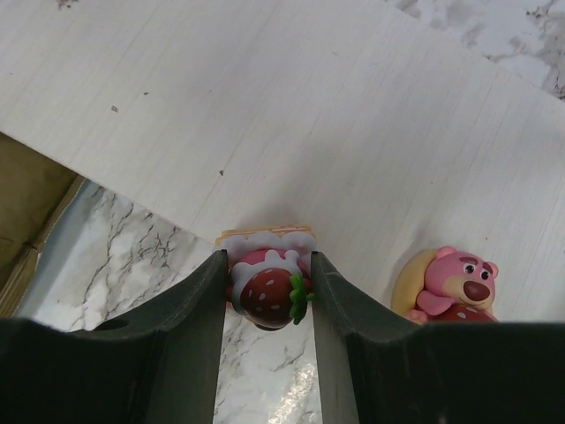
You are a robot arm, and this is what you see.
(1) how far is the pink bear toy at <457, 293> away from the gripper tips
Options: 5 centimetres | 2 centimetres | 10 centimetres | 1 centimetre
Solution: 10 centimetres
